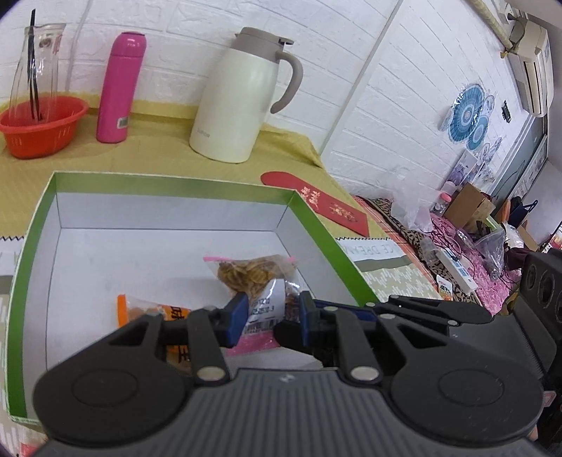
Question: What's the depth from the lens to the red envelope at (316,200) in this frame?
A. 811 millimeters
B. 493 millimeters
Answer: B

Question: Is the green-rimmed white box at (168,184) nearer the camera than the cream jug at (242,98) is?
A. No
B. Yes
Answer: B

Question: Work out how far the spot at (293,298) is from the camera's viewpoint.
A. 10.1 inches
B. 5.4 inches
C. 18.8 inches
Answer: B

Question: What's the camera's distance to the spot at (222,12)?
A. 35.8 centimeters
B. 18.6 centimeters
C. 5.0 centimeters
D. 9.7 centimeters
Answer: A

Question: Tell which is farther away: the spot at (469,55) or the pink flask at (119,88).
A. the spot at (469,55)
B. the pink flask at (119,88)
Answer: A

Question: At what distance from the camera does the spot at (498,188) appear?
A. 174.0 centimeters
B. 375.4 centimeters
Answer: A

